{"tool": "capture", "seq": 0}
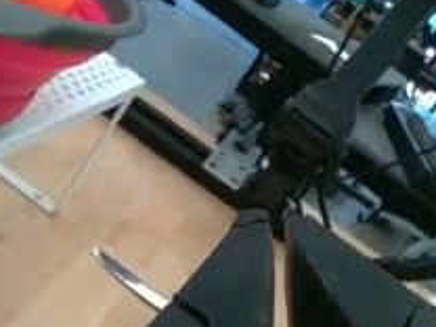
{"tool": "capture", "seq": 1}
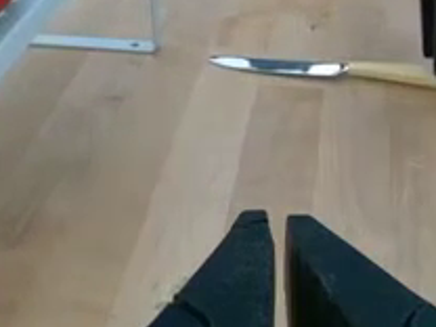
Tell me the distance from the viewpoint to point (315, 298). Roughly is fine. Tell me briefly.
It's 84 millimetres away.
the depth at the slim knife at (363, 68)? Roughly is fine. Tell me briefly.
About 508 millimetres from the camera.
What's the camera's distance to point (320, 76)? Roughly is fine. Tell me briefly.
Approximately 509 millimetres.
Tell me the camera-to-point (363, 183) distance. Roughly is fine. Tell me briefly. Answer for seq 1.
Estimated at 416 millimetres.
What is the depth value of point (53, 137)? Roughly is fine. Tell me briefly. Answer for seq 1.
Roughly 462 millimetres.
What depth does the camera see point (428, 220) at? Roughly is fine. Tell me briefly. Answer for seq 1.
Roughly 389 millimetres.
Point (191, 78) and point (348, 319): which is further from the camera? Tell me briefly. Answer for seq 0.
Point (191, 78) is farther.
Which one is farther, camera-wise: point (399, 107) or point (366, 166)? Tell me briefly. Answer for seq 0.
Point (399, 107).
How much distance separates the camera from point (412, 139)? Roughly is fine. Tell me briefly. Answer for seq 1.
Roughly 448 millimetres.
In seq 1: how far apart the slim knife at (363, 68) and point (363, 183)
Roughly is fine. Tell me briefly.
That's roughly 126 millimetres.
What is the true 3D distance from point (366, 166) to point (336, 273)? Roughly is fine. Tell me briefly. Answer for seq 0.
They're about 1121 millimetres apart.
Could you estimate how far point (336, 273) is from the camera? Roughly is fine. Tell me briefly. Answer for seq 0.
Somewhere near 84 millimetres.
